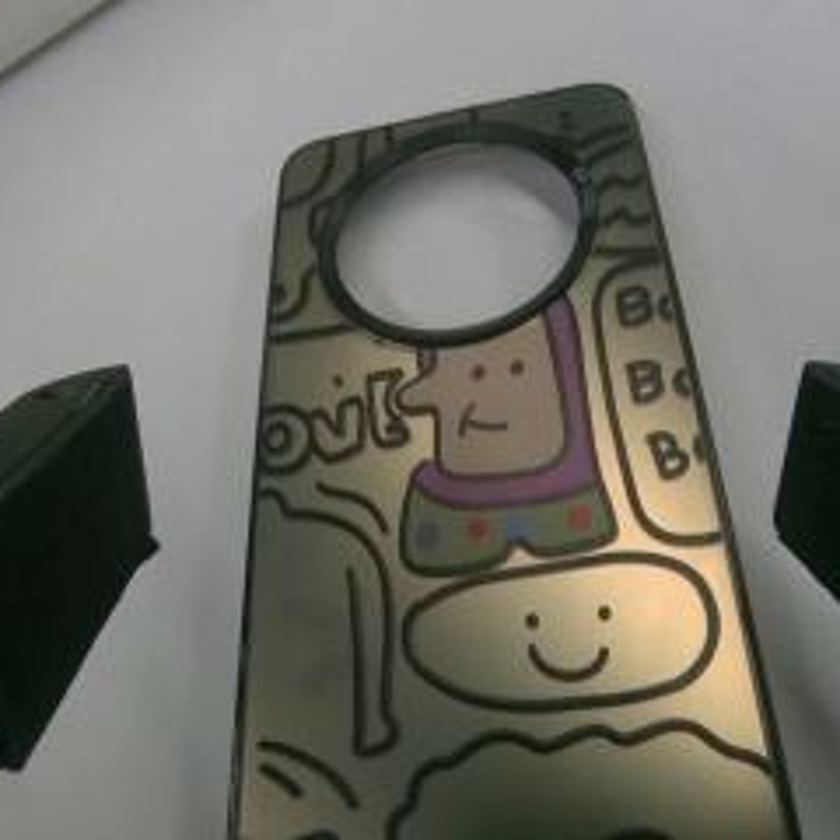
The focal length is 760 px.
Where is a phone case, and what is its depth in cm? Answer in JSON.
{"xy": [498, 666], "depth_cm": 11.2}
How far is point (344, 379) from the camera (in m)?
0.141
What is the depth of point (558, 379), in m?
0.130
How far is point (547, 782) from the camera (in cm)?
10.3
